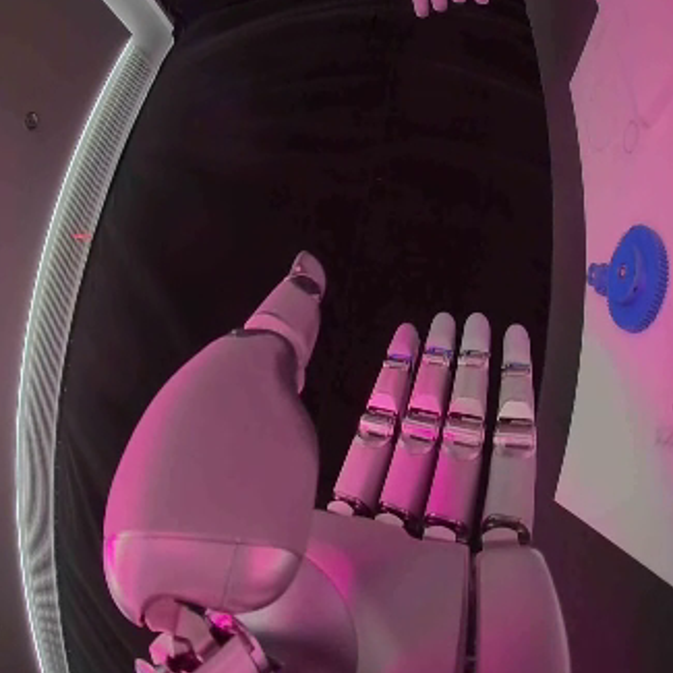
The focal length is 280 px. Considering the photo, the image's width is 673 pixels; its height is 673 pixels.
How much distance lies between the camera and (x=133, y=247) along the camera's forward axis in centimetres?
89.5

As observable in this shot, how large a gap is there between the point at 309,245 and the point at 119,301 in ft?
2.63

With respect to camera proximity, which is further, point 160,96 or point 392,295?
point 160,96

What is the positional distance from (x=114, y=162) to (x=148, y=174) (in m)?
0.41

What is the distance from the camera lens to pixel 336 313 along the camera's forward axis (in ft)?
2.06

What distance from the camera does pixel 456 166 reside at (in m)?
0.60

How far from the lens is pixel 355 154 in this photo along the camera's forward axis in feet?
2.20

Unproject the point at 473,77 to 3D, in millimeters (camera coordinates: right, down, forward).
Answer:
(383, -572, 609)

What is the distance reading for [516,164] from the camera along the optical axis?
21.84 inches

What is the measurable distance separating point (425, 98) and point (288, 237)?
1.567ft

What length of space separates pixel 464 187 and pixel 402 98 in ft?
0.90

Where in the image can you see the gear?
(634, 278)

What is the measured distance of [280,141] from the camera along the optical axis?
0.74m

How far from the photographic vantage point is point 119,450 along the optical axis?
79.5 cm

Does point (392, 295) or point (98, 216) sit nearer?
point (392, 295)

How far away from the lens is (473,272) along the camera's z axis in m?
0.56

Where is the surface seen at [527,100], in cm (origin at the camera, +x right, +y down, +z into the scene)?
(51.5, -50.8, 56.2)
